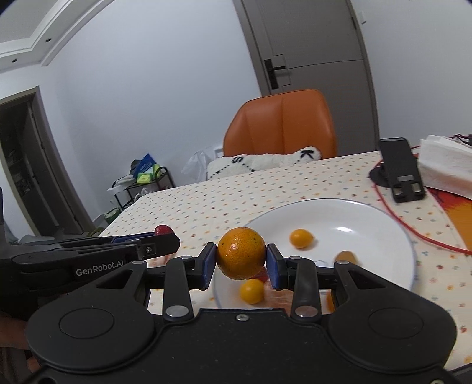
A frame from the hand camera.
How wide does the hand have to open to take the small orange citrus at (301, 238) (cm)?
2.6
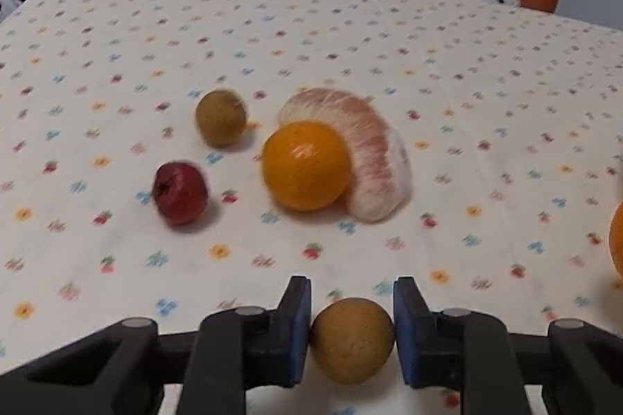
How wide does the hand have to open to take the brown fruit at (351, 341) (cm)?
2.4
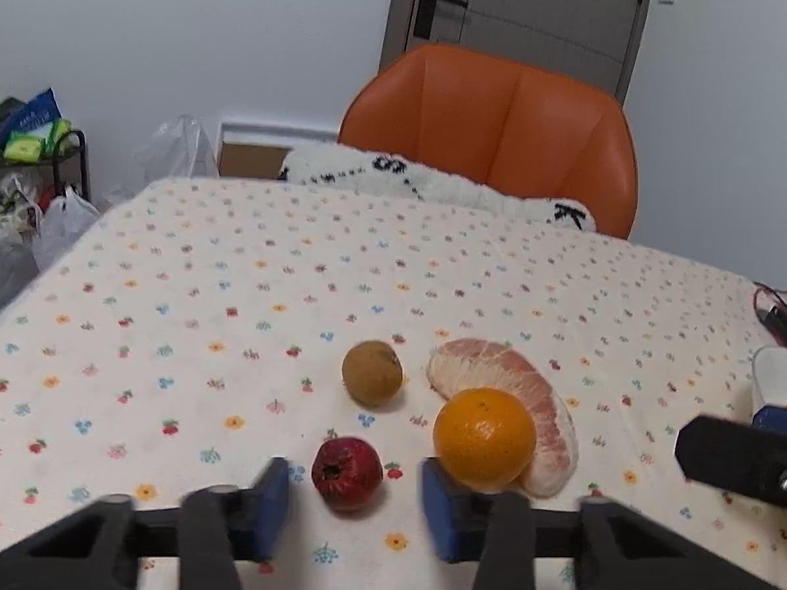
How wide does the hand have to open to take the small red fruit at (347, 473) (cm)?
2.3
